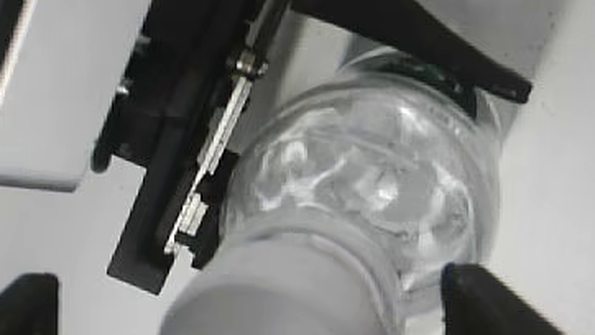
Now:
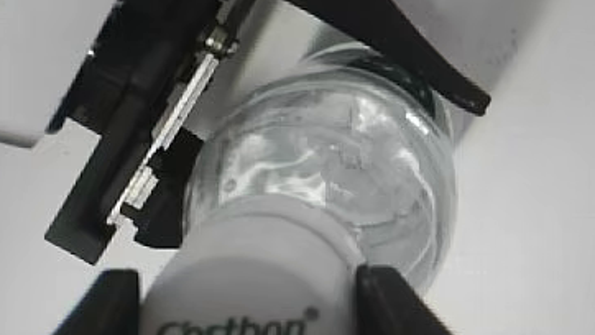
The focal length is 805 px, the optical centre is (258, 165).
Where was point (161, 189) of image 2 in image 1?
[211, 214]
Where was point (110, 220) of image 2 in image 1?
[168, 249]
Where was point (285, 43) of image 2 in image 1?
[319, 56]
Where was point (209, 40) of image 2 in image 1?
[238, 63]
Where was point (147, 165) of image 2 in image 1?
[195, 191]
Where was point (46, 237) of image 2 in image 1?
[109, 272]
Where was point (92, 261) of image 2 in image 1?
[156, 292]
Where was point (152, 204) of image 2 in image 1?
[204, 229]
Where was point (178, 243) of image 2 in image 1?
hidden
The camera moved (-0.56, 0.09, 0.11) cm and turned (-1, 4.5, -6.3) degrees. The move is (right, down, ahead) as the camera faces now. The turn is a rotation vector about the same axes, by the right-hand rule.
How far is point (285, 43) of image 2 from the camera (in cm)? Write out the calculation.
Match in image 1: (319, 56)
Lens distortion: small
Corrected for the turn = (319, 56) rotated by (1, -4.5, 6.3) degrees = (268, 46)
Disparity in x = 268 − 285 = -17 px
Pixels from centre = 268 − 258 = 10 px
Depth = (focal length × move right − pixels from centre × move ahead) ÷ disparity = (805 × (-0.56) − 10 × 0.11) ÷ (-17) = (-450.8 − 1.1) ÷ (-17) = -451.9 ÷ (-17) = 26.6 cm
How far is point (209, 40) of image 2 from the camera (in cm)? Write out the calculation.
Match in image 1: (238, 63)
Lens distortion: small
Corrected for the turn = (238, 63) rotated by (1, -4.5, 6.3) degrees = (187, 43)
Disparity in x = 187 − 209 = -22 px
Pixels from centre = 187 − 258 = -71 px
Depth = (focal length × move right − pixels from centre × move ahead) ÷ disparity = (805 × (-0.56) − (-71) × 0.11) ÷ (-22) = (-450.8 − (-7.81)) ÷ (-22) = -442.99 ÷ (-22) = 20.1 cm
